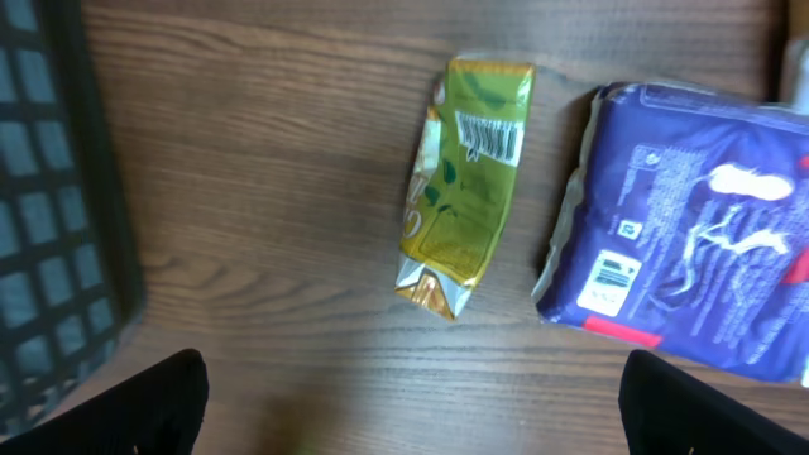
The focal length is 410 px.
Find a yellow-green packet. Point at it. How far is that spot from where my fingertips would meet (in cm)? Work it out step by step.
Where the fingertips would meet: pixel (401, 373), depth ≈ 9.5 cm
Yellow-green packet: pixel (464, 168), depth ≈ 21.1 cm
Ahead = object depth - fingertip depth = 21.1 - 9.5 = 11.6 cm
Right of the fingertips ≈ 3.1 cm
Down from the fingertips ≈ -6.4 cm
Total distance = sqrt(ahead^2 + right^2 + down^2) = sqrt(11.6^2 + 3.1^2 + (-6.4)^2) = 13.6 cm
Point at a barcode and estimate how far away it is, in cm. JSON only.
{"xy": [489, 137], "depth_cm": 18.8}
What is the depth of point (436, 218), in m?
0.218
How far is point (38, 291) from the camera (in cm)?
21.9
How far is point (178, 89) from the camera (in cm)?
26.4
